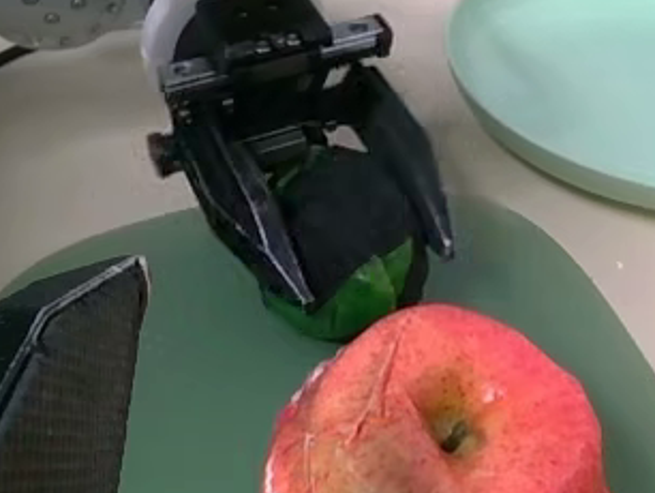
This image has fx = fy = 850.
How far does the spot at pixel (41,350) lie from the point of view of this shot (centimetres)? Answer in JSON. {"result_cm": 7.2}
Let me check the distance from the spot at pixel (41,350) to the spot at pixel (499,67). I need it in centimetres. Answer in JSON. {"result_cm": 35.0}
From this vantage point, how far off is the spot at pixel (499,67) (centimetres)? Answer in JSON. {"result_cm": 39.3}
